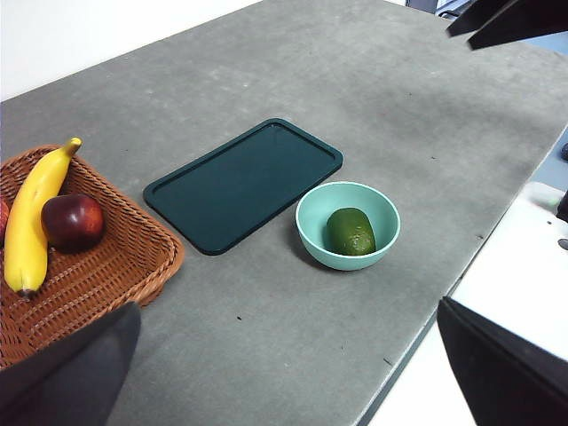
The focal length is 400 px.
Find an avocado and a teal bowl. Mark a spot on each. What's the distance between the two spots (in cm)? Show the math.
Avocado: pixel (350, 231), depth ≈ 46.1 cm
Teal bowl: pixel (316, 206), depth ≈ 50.4 cm
Gap across the image ≈ 4.6 cm
Depth gap = 50.4 - 46.1 = 4.3 cm
Total distance = sqrt(gap across the image^2 + depth gap^2) = sqrt(4.6^2 + 4.3^2) = 6.3 cm
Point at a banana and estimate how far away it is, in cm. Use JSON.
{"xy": [27, 240], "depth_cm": 44.3}
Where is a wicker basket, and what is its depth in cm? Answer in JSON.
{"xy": [138, 253], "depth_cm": 46.4}
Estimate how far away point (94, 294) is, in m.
0.444
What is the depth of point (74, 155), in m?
0.518
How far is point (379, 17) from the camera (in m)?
1.004
